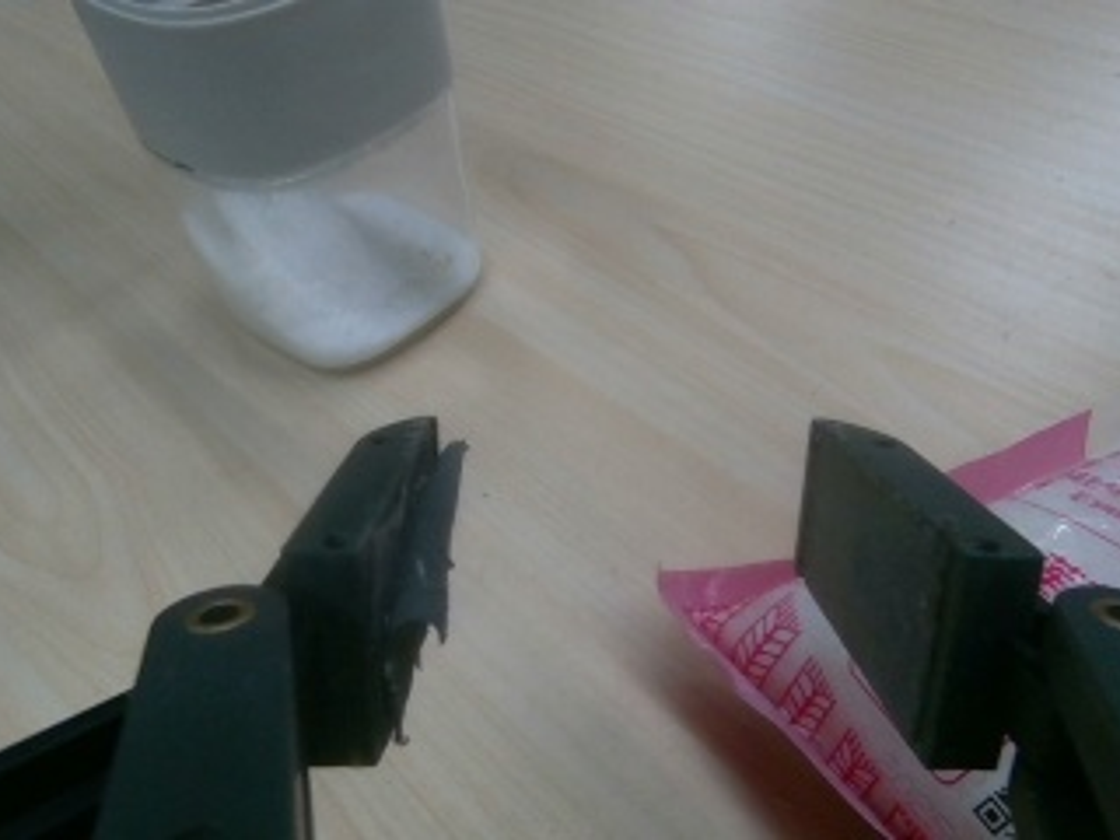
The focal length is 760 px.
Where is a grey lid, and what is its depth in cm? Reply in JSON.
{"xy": [260, 82], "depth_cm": 15.6}
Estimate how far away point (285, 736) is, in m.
0.054
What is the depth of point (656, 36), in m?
0.357
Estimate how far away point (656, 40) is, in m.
0.355
